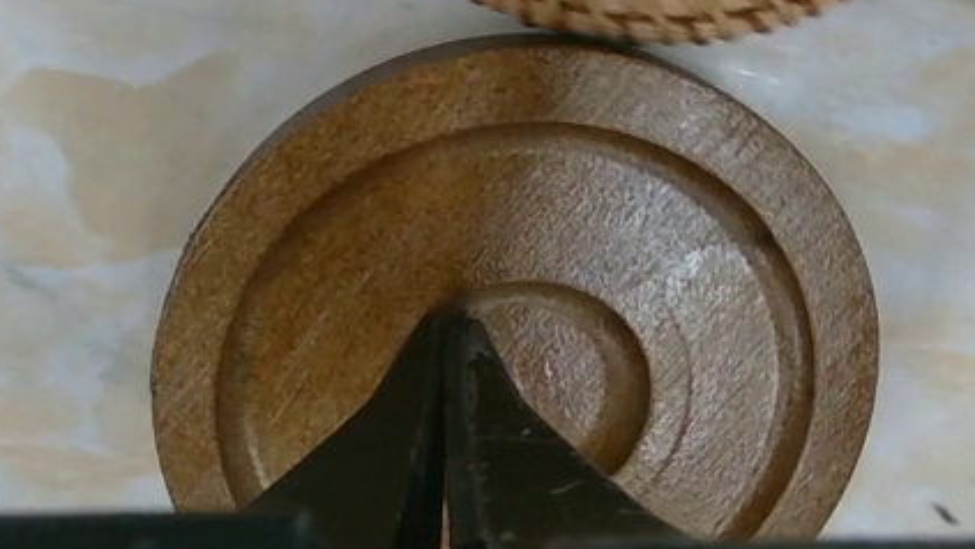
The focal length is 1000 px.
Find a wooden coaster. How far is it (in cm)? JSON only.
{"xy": [519, 174], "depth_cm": 14.0}
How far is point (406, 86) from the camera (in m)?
0.135
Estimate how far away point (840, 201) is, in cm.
15.4
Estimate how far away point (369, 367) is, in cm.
14.9
